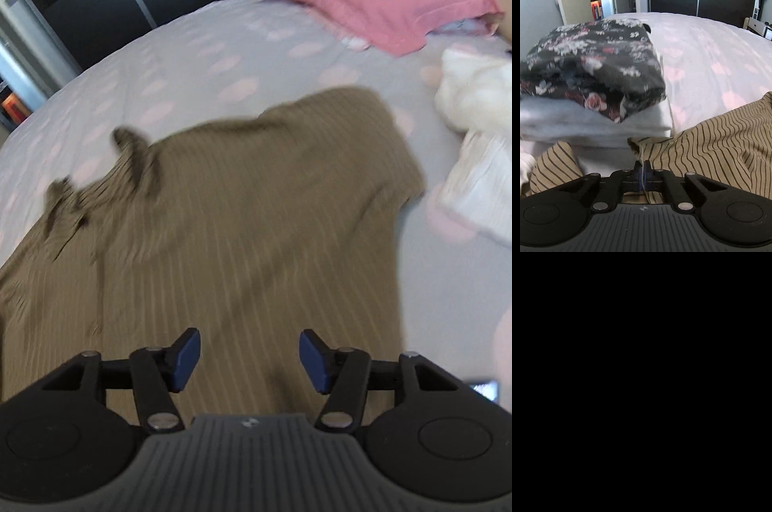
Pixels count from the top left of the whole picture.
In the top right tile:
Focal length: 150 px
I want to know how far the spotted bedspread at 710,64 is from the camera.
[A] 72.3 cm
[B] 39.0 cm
[B]
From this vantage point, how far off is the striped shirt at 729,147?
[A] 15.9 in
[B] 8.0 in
[B]
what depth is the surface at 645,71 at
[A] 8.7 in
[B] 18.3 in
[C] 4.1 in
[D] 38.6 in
[C]
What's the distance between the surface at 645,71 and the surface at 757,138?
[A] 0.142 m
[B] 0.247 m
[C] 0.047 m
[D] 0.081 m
[B]
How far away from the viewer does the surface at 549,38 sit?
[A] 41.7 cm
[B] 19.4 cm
[B]
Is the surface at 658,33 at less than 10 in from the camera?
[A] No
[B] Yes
[A]
